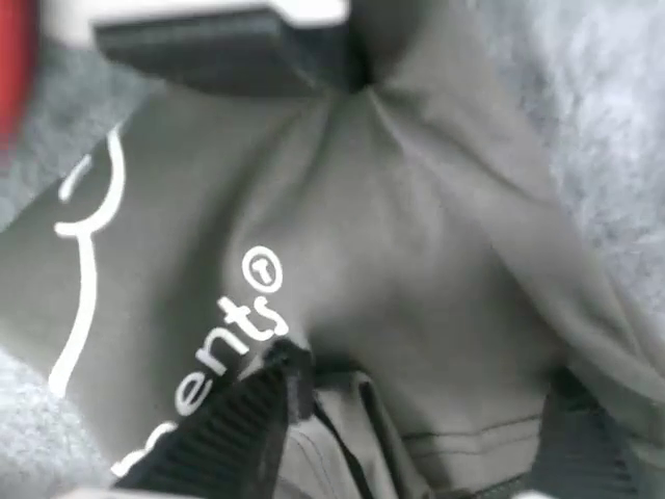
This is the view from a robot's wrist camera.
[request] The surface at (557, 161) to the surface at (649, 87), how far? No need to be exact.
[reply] Around 24 millimeters
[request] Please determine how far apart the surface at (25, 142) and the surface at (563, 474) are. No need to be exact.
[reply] Around 150 millimeters
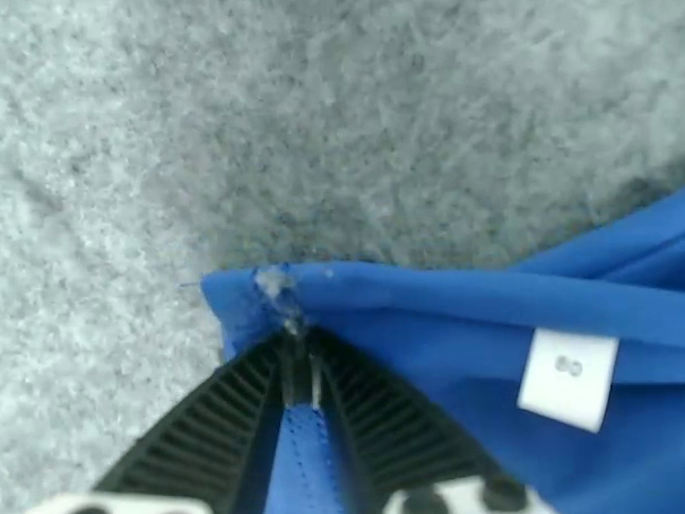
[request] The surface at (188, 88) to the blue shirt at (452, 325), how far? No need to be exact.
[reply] Around 76 millimeters
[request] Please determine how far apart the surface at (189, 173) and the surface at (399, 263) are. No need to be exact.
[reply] Around 51 millimeters
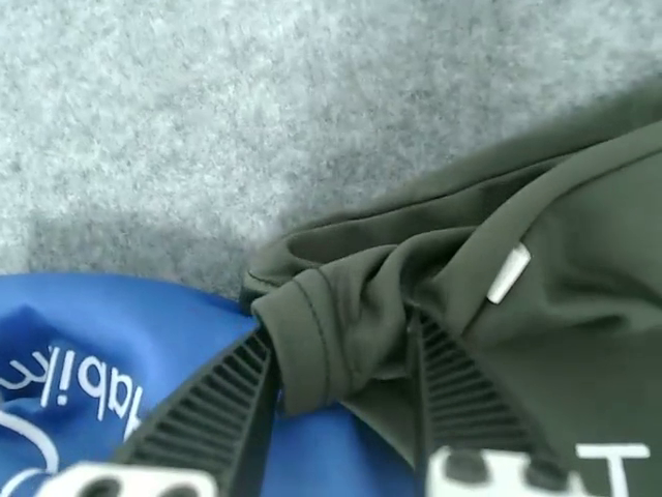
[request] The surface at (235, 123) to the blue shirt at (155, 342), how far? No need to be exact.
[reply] Around 81 millimeters
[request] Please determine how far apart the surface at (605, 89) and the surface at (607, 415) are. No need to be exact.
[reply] Around 97 millimeters
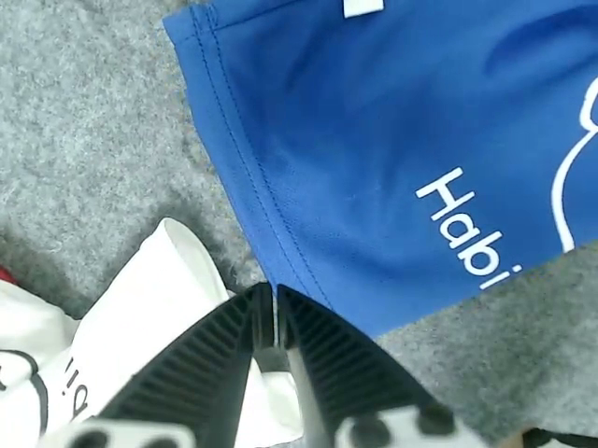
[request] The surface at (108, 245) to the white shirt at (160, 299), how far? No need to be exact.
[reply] Around 53 millimeters
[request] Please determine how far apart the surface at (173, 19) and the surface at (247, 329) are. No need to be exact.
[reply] Around 136 millimeters
